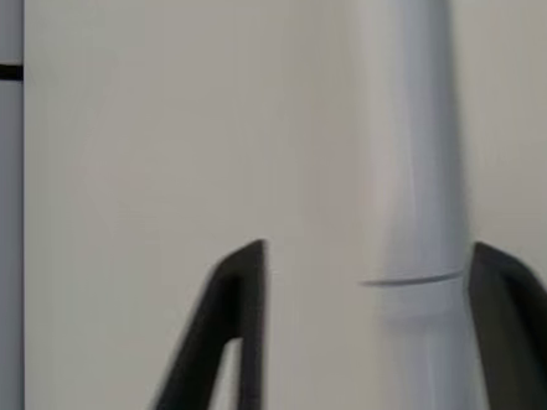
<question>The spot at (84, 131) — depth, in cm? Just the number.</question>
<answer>25.9</answer>
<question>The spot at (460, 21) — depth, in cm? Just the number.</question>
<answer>17.2</answer>
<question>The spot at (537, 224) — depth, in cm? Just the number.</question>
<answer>16.3</answer>
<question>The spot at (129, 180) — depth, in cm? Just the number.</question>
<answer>24.7</answer>
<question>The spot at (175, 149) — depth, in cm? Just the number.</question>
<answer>23.3</answer>
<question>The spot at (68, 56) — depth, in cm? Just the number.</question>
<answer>26.1</answer>
